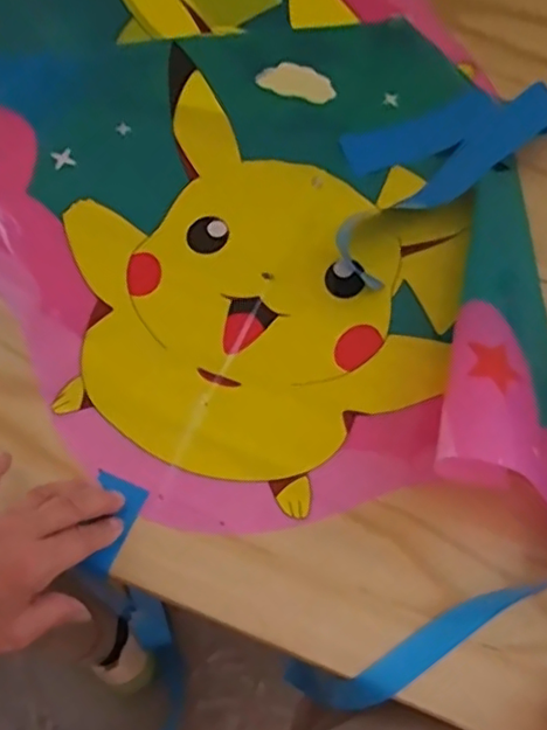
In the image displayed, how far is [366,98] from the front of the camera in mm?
660

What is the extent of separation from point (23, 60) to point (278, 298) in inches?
12.80

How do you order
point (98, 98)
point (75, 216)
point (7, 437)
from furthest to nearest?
point (98, 98), point (75, 216), point (7, 437)

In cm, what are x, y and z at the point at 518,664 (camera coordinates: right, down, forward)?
(16.4, 20.1, 42.3)

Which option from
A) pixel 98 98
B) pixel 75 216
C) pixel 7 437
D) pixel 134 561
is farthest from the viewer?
pixel 98 98

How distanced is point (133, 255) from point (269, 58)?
0.769 feet

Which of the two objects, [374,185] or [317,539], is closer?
[317,539]

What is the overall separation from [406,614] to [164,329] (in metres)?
0.283

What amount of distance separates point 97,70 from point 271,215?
0.217 m

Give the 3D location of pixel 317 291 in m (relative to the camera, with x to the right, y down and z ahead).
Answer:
(0.034, -0.052, 0.566)

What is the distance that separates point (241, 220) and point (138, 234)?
3.40 inches

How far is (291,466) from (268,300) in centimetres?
14.2

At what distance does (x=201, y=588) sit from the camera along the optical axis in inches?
16.94

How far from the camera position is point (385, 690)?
0.419m

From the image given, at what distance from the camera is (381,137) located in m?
0.637

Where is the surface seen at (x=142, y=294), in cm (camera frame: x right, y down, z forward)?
(-10.7, -5.0, 55.7)

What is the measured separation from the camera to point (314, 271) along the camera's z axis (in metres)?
0.571

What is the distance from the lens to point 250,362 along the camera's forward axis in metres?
0.531

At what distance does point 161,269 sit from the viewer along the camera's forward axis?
569 millimetres

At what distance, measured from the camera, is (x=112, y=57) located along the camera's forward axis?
2.195ft

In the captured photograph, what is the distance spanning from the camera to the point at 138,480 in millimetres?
478

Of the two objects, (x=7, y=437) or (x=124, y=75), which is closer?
(x=7, y=437)
